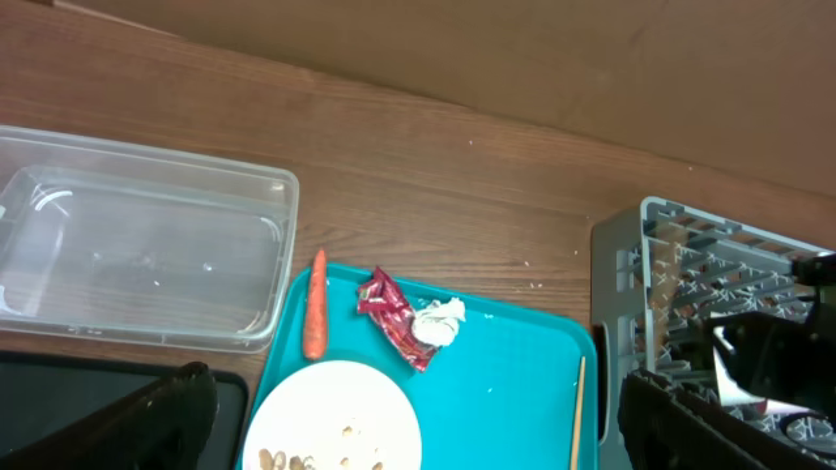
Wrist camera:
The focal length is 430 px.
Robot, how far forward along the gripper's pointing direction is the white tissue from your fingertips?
Along where the gripper points, the separation between its tips and the white tissue is 349 mm.

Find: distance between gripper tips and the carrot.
The straight-line distance between the gripper tips and the carrot is 409 mm.

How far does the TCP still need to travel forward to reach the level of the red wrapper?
Only counting the approach direction, the red wrapper is forward of the fingertip plane by 351 mm.

